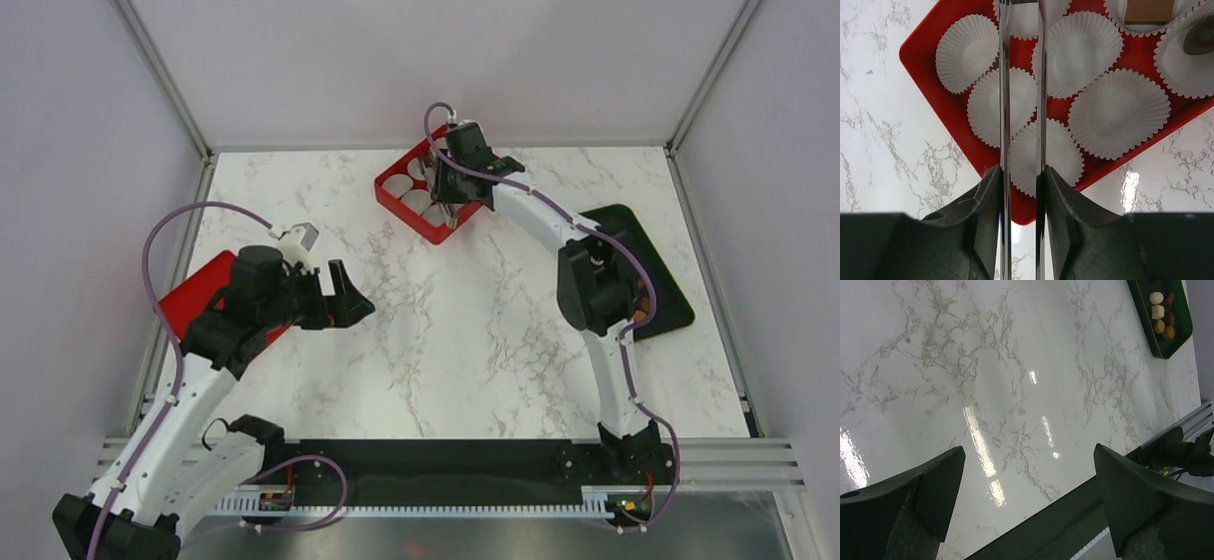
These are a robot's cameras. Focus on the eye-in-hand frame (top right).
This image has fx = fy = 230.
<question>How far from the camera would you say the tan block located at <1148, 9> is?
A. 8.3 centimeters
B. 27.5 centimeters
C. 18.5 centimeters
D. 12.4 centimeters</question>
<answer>C</answer>
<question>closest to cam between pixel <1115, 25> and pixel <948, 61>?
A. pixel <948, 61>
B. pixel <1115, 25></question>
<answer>B</answer>
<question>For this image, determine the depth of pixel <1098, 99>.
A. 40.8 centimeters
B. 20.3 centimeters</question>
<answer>B</answer>
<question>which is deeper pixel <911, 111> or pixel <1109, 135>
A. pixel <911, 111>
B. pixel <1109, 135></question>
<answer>A</answer>
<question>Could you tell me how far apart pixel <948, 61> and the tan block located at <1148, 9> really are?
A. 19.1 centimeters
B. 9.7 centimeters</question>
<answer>A</answer>
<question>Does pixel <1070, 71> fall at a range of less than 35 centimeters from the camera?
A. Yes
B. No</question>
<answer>A</answer>
